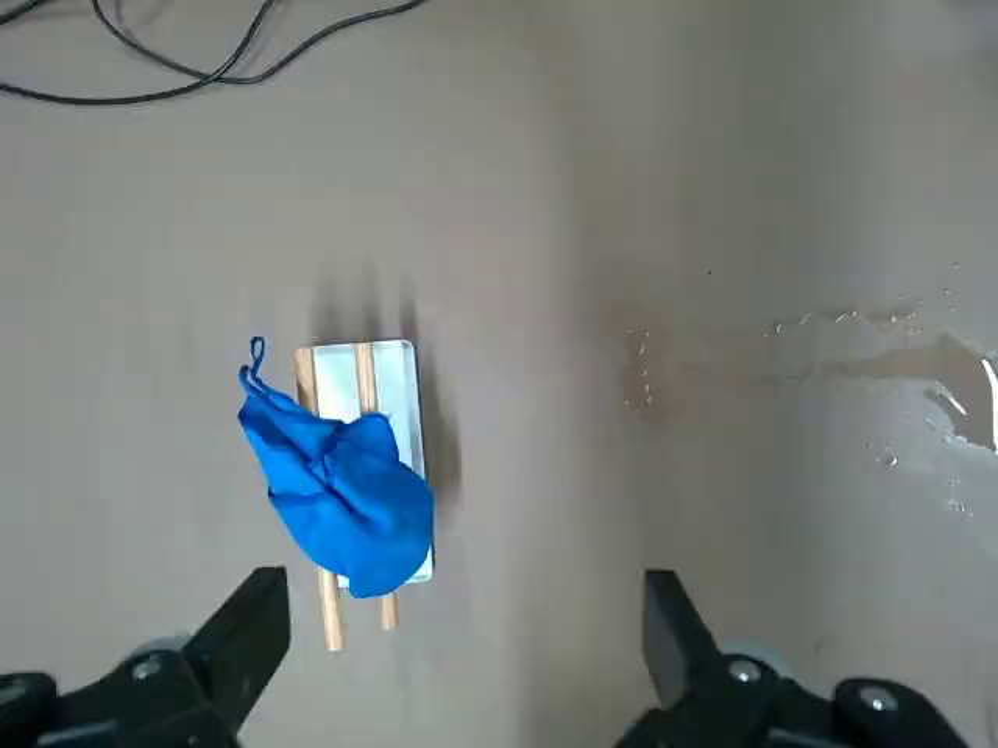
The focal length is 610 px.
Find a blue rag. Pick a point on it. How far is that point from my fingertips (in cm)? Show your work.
Where the fingertips would meet: at (469, 578), depth: about 15.6 cm
Blue rag: at (354, 505), depth: about 44.3 cm
Forward = object depth - fingertip depth = 44.3 - 15.6 = 28.7 cm
Right of the fingertips: about -9.9 cm
Down from the fingertips: about 4.0 cm
Distance = sqrt(forward^2 + right^2 + down^2) = sqrt(28.7^2 + (-9.9)^2 + 4.0^2) = 30.6 cm
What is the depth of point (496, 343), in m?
0.589
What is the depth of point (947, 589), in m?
0.606
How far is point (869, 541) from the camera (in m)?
0.603
